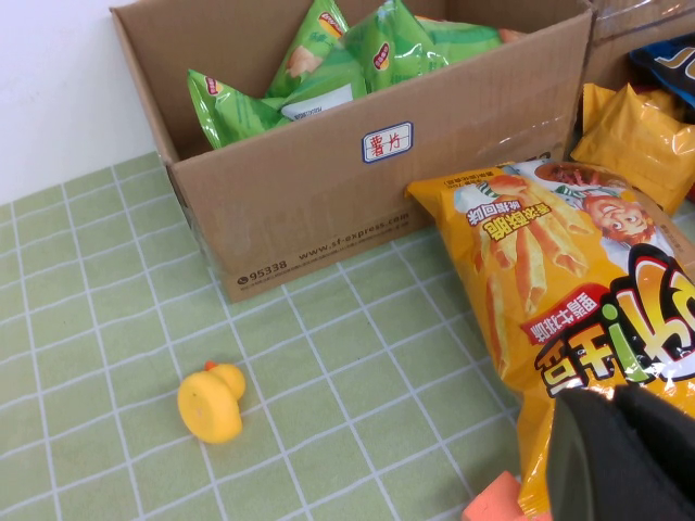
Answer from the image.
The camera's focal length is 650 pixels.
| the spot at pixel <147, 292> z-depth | 53.7cm |
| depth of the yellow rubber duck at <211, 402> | 42.5cm |
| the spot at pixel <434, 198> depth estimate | 46.4cm |
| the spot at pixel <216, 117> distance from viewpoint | 51.0cm |
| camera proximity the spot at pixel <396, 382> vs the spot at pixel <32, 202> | the spot at pixel <396, 382> |
